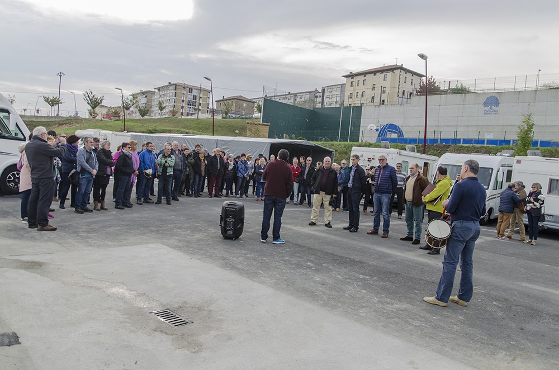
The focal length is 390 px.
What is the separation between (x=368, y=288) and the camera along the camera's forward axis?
232 inches

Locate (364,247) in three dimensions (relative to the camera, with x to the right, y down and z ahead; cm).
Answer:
(189, 139, 883)

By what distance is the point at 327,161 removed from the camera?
11.0m

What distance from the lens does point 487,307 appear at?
560 cm

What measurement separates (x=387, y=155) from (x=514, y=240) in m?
8.00

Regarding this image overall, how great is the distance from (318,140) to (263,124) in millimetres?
14256

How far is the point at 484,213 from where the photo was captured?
15.1m

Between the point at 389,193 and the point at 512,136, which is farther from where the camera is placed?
the point at 512,136

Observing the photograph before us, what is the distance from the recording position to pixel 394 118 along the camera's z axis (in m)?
50.9

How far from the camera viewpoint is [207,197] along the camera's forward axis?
51.5 ft

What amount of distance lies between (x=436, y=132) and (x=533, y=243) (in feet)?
128

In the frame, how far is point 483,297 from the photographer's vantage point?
237 inches

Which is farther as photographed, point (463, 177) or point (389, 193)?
point (389, 193)

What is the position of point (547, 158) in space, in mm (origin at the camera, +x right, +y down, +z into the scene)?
(9400, -931, 13852)

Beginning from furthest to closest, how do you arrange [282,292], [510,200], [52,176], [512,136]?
[512,136] → [510,200] → [52,176] → [282,292]

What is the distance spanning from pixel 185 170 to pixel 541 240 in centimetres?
1269

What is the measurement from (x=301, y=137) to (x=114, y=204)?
146 ft

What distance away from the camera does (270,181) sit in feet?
27.6

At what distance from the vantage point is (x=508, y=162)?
16266 millimetres

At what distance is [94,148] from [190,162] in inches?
197

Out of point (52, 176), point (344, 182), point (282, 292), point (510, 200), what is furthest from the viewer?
point (344, 182)

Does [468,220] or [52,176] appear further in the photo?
[52,176]

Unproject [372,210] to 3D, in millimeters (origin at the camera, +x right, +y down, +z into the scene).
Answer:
(3944, 1101, 16734)
